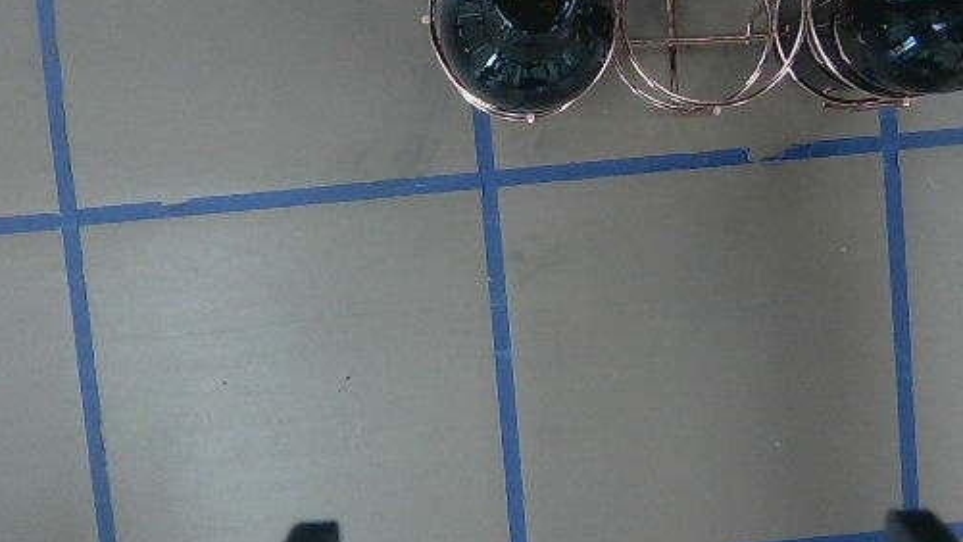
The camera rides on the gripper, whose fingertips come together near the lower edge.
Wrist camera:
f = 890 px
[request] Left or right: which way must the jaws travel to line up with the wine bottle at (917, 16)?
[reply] right
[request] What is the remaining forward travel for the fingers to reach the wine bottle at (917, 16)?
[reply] about 19.9cm
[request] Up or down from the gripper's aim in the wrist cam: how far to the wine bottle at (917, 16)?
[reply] up: 11.6cm
